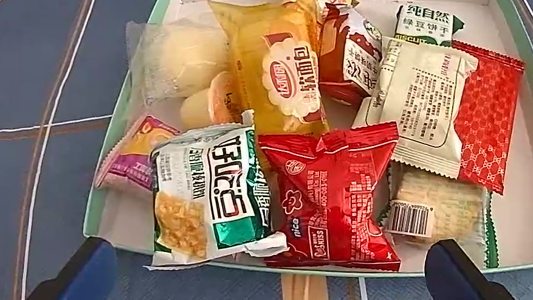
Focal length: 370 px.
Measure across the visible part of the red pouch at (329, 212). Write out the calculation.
Physical size ≈ 6.7 cm
Opposite edges: (328, 132), (330, 265)
Size in pixels = sqrt((330 - 328)^2 + (265 - 132)^2) = 133 px
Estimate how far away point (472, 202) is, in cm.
18.2
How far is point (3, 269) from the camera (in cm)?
22.4
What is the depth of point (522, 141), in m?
0.22
